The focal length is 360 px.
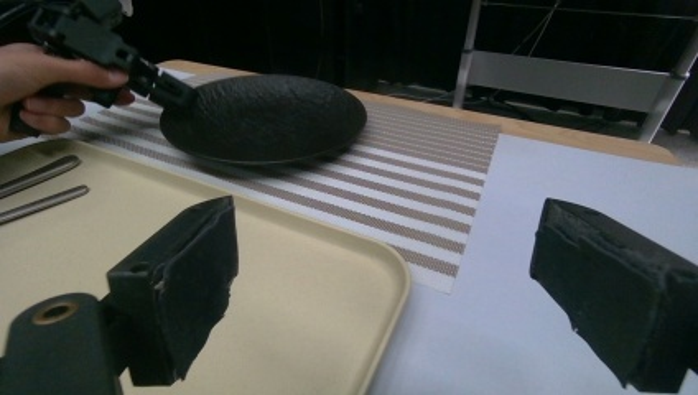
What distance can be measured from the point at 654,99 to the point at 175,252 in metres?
1.809

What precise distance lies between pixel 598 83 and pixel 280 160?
1.600 meters

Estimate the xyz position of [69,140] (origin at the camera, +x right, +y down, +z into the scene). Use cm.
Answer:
(-26.9, -5.4, 34.3)

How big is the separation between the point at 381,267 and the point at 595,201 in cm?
20.0

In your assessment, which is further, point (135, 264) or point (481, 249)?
point (481, 249)

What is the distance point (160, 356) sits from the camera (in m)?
0.063

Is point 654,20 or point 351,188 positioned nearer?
point 351,188

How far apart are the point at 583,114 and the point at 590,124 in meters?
0.088

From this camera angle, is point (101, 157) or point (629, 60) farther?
point (629, 60)

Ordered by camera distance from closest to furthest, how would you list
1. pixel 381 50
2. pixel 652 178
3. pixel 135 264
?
1. pixel 135 264
2. pixel 652 178
3. pixel 381 50

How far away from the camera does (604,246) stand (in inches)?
2.81

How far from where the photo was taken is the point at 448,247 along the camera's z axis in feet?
0.821

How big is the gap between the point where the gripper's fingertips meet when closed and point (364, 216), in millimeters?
165

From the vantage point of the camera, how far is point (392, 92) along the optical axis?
7.159ft

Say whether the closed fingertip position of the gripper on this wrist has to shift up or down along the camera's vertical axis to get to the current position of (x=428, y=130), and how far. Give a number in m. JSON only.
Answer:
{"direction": "up", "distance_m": 0.080}

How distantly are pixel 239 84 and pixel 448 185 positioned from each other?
291 mm

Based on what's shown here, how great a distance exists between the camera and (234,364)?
7.06 inches

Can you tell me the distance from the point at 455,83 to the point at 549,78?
26.92 inches

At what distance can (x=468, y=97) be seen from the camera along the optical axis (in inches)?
78.75

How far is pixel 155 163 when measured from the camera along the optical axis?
1.105 ft

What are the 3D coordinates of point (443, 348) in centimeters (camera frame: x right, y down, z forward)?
(5.1, 8.0, 19.0)

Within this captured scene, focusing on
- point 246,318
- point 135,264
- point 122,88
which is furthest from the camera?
point 122,88

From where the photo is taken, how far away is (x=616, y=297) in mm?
68

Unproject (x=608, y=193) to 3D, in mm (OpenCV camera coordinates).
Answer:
(222, -3, 304)

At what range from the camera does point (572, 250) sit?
0.263 ft

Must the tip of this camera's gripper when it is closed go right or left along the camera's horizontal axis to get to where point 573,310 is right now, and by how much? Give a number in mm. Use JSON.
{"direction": "right", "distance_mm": 42}

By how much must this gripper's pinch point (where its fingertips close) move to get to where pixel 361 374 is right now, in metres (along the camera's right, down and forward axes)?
(-0.002, 0.080, 0.062)
